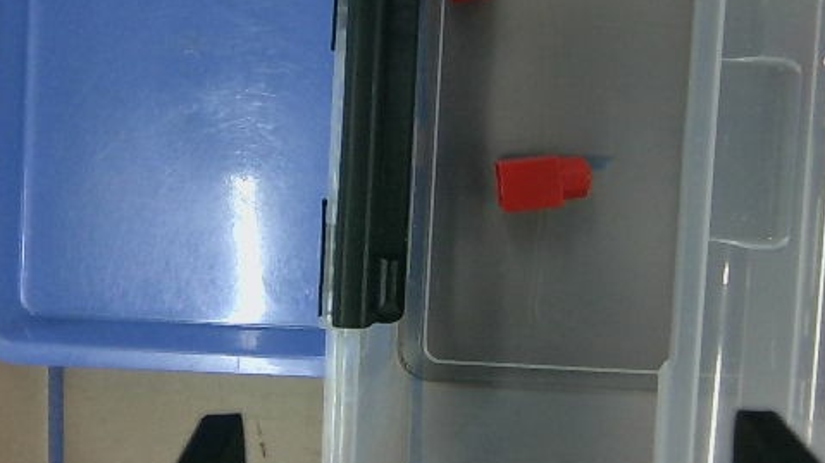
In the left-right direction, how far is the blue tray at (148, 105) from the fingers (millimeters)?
Left 198 millimeters
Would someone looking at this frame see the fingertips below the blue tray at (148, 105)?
Yes
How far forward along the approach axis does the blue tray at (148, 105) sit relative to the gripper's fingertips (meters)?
0.368 meters
